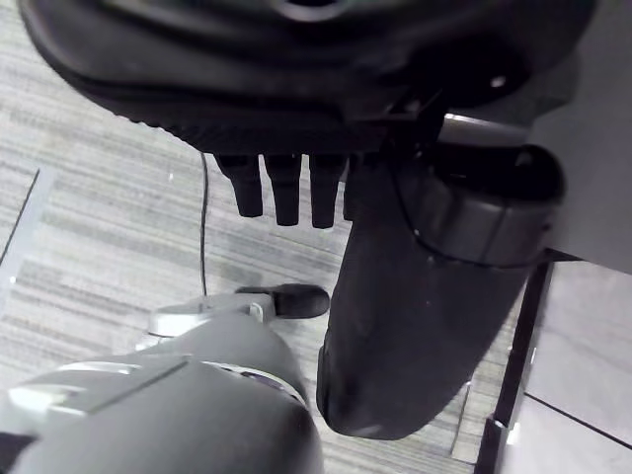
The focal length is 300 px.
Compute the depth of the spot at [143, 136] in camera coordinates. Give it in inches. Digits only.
24.9

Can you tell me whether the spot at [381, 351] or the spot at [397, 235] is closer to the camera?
spot at [397, 235]

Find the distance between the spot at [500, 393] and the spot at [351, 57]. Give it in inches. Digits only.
29.7

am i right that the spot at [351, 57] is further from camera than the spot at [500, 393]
nope

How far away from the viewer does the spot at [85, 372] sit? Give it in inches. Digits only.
4.4

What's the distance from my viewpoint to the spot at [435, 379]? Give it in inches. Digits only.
4.0

